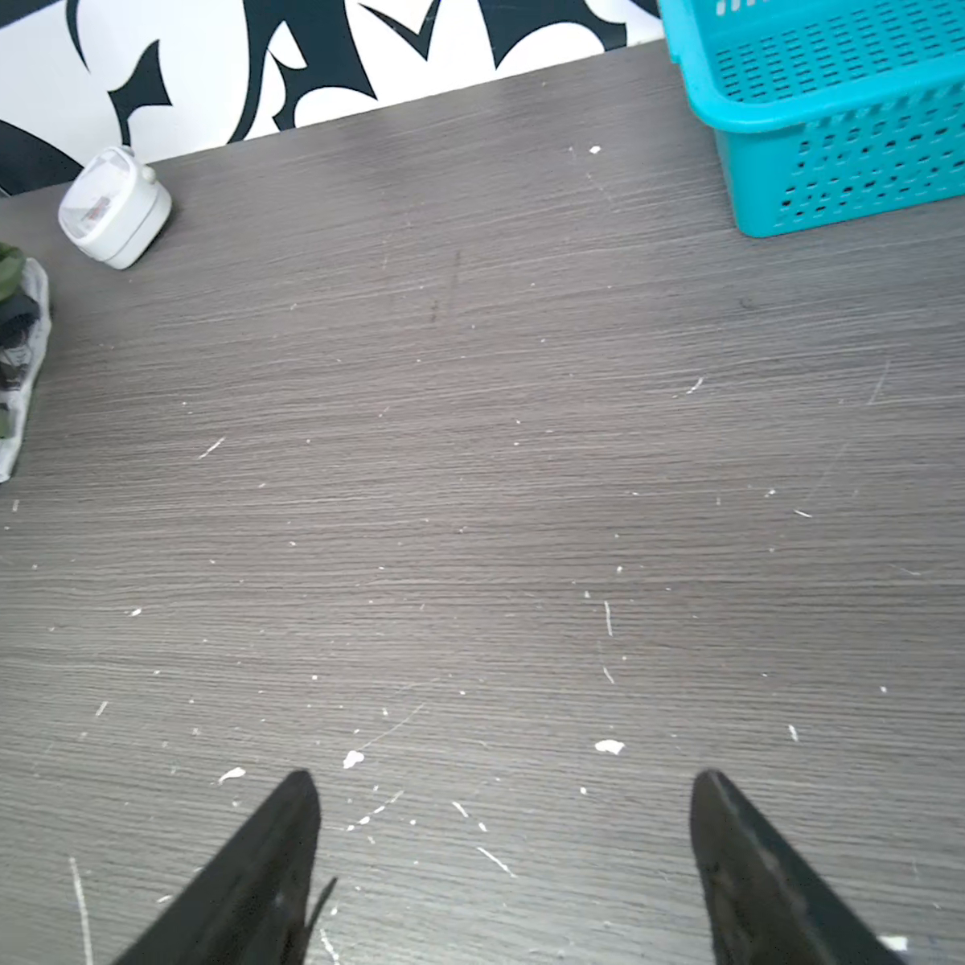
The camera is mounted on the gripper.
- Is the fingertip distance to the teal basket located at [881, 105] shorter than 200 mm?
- nope
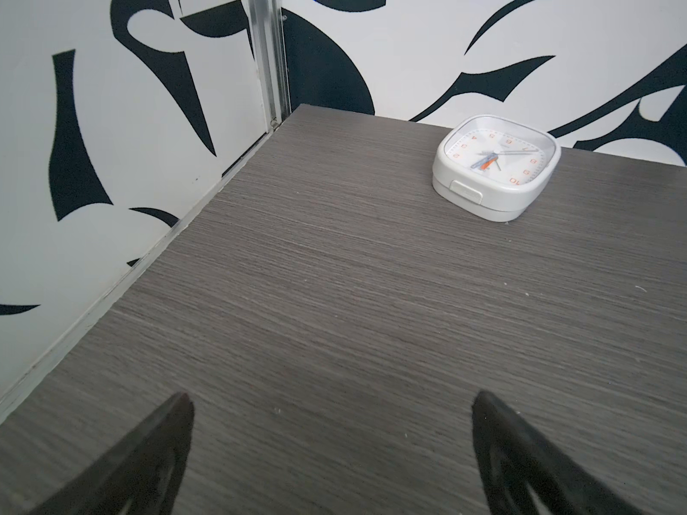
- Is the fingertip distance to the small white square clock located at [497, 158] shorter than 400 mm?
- yep
